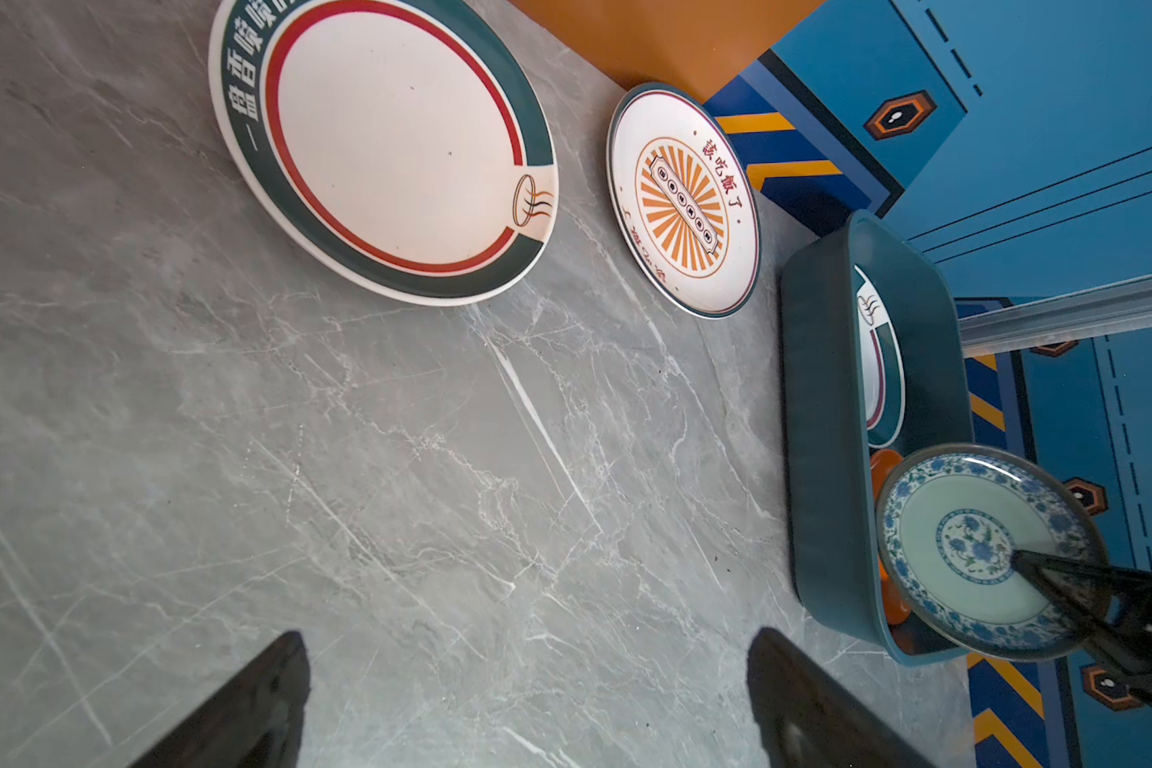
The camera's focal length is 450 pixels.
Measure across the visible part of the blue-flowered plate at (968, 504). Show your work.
Actual size ≈ 14.5 cm
Edge pixels: (958, 643), (1014, 456)
Apparent size = √((1014 − 958)² + (643 − 456)²) = 195 px
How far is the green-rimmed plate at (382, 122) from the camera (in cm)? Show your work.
Actual size ≈ 17.8 cm
Edge pixels: (231, 152), (553, 152)
Apparent size = 553 − 231 = 322 px
Distance = focal length × actual size / apparent size = 450 × 17.8 / 322 = 24.9 cm
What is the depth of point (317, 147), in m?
0.225
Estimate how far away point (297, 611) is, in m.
0.199
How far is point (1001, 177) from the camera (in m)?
0.429
